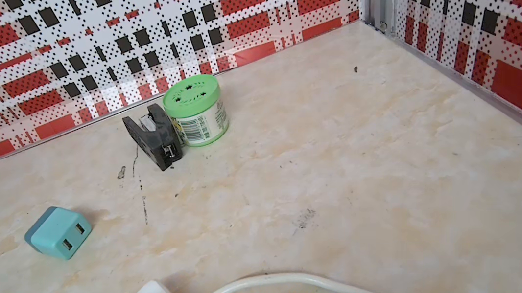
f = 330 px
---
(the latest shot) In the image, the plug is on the left.
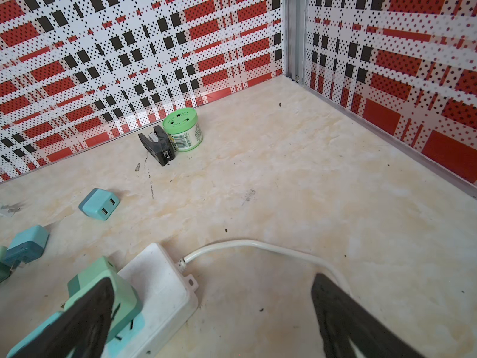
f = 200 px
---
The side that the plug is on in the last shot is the left.
